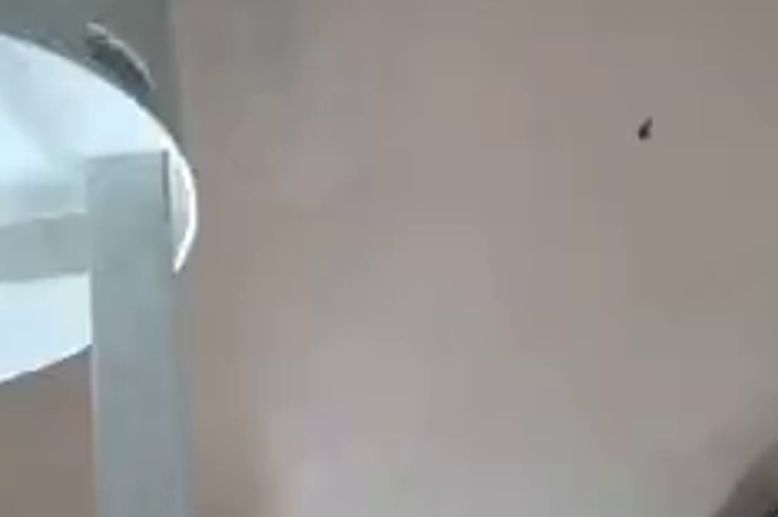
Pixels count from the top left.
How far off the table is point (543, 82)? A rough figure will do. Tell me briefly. Point (543, 82) is 0 cm above the table.
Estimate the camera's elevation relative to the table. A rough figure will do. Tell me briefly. The lens's height over the table is 15 cm.
